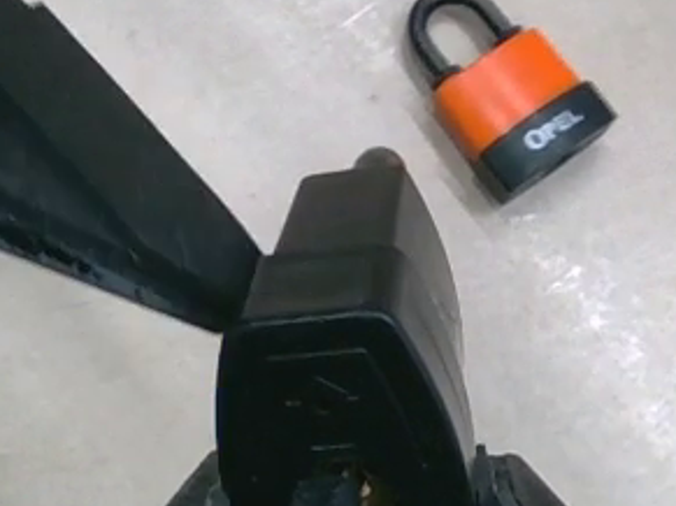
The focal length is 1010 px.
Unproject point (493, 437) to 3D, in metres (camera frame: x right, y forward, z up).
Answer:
(0.049, 0.317, -0.058)

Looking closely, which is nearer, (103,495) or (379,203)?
(379,203)

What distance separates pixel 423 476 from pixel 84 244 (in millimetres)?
47

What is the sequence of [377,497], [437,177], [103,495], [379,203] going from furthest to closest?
1. [437,177]
2. [103,495]
3. [379,203]
4. [377,497]

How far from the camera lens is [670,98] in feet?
1.137

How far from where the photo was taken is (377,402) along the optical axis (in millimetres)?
111

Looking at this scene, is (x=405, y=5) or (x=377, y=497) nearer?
(x=377, y=497)

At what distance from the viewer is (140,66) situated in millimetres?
329

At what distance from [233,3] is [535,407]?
16.5cm

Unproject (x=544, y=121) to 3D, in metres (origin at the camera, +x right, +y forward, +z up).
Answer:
(0.065, 0.313, 0.041)

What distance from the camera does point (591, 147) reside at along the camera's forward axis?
0.340m

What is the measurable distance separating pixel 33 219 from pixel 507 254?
23.5cm

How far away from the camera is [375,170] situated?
0.146m

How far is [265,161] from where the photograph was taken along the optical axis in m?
0.327

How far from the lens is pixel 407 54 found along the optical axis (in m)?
0.339

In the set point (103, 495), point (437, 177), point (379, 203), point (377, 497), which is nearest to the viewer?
point (377, 497)

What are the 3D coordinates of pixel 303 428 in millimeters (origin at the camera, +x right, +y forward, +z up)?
(-4, 112, -20)

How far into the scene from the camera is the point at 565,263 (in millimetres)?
331

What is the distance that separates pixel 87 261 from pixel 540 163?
0.216m

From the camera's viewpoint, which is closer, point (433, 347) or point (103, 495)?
point (433, 347)

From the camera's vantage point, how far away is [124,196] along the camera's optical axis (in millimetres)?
123

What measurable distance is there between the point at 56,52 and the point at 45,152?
0.022 metres

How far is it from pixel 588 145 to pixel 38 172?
0.825 feet
